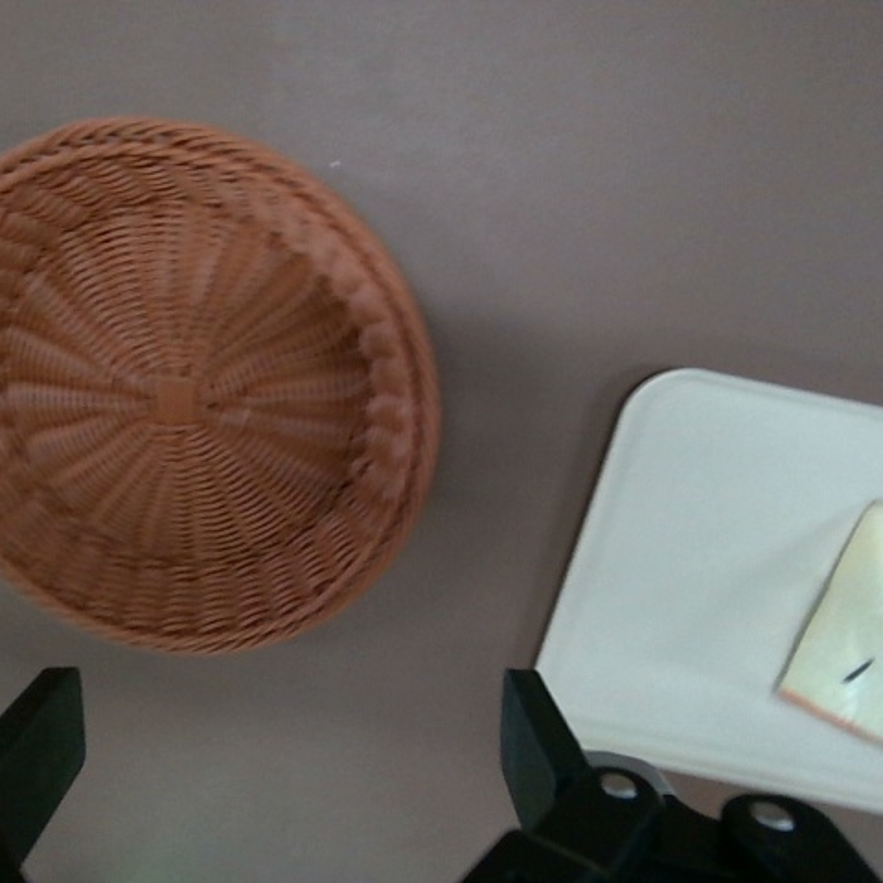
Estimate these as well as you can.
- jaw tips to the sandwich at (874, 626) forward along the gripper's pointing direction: 26.4 centimetres
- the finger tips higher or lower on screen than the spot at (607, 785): Higher
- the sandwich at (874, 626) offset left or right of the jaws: Right 34.1 centimetres
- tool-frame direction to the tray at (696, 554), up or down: Down
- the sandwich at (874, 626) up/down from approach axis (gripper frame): Down 10.3 centimetres
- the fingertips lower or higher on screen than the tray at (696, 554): Lower
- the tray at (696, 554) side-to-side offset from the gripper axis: Right 22.6 centimetres
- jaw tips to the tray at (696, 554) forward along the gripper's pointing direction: 26.7 centimetres
